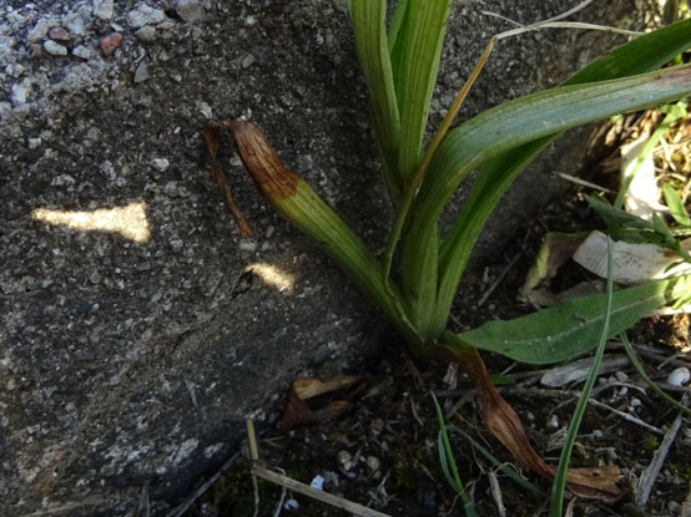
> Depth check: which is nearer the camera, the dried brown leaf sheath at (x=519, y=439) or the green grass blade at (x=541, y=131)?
green grass blade
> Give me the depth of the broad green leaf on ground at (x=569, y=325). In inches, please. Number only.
15.3
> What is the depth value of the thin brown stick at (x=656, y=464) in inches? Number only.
14.5
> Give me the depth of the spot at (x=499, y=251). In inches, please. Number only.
17.6
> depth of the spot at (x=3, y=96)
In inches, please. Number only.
12.5
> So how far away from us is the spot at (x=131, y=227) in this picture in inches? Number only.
13.4
